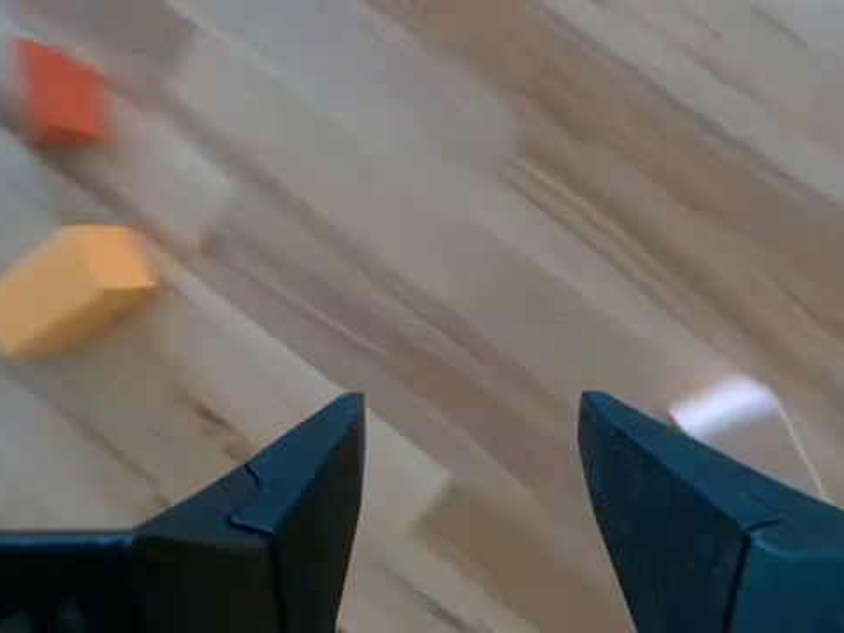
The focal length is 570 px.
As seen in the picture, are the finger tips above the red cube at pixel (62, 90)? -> No
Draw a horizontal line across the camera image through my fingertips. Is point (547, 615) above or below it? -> Below
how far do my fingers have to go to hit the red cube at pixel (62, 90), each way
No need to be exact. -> 159 millimetres to the left, 61 millimetres up, 153 millimetres forward
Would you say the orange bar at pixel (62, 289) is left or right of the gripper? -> Left
